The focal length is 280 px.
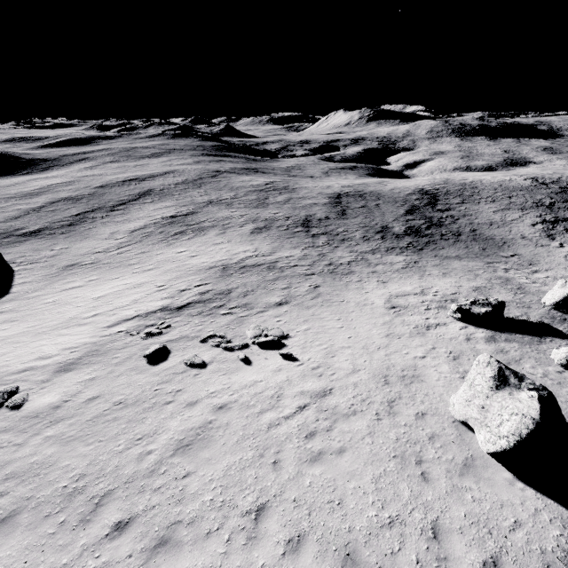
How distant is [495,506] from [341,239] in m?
33.9

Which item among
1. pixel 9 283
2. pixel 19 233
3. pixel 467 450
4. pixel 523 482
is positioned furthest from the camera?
pixel 19 233

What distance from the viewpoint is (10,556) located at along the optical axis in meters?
6.22

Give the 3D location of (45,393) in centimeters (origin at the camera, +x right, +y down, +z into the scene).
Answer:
(-977, 450, 1165)

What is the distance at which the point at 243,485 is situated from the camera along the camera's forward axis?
7.65 metres

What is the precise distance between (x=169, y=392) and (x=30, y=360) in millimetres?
8553

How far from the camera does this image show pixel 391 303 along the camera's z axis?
21.2m

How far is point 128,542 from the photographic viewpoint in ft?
21.1

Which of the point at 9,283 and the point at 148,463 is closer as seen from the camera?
the point at 148,463

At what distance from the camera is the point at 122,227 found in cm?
4769

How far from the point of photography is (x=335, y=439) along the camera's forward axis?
353 inches

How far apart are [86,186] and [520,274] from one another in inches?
3580

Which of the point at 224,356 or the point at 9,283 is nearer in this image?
the point at 224,356

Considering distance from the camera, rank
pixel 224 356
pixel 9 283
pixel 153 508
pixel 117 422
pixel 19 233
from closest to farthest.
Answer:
pixel 153 508 → pixel 117 422 → pixel 224 356 → pixel 9 283 → pixel 19 233

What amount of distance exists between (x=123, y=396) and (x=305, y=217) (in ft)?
130

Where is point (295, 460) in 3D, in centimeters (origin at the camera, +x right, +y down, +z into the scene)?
(33, 516, 832)

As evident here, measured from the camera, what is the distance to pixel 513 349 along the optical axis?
14766mm

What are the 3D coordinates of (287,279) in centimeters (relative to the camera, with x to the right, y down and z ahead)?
(36, -44, 2541)

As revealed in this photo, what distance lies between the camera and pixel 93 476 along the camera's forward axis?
26.3 feet

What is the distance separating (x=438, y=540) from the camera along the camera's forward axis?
638 cm

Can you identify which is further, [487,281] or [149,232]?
[149,232]

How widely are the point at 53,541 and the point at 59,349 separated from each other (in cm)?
1149

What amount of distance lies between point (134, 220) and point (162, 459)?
5045 centimetres
